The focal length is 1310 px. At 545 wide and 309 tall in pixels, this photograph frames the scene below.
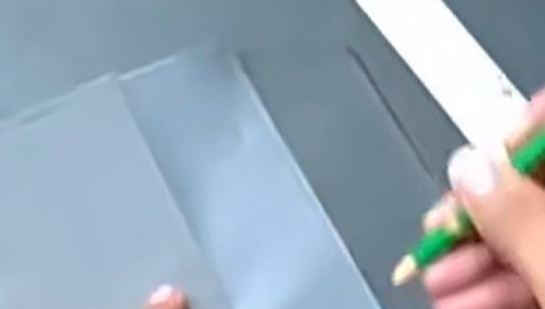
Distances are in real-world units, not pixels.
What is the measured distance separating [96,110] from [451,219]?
0.146m

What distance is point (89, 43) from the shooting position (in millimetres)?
529

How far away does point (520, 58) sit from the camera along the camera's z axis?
501 mm

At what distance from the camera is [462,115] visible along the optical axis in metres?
0.488

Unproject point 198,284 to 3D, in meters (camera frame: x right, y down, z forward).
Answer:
(-0.026, 0.045, 0.453)

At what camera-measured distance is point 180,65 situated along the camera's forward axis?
0.494 meters

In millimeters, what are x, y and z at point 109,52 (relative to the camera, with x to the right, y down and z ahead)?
(-65, -41, 526)

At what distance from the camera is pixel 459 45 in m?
0.507

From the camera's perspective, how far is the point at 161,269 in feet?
1.499

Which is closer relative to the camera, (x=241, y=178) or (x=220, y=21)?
(x=241, y=178)

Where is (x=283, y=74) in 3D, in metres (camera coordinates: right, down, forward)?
(0.004, -0.031, 0.515)

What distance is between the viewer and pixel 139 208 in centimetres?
46.6

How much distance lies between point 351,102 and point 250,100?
0.132ft

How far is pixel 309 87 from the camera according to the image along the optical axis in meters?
0.510

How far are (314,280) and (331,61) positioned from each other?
0.099m

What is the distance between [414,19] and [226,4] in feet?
0.252

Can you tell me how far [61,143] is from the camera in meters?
0.480

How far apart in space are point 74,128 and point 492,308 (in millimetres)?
168

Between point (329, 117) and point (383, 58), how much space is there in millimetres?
32
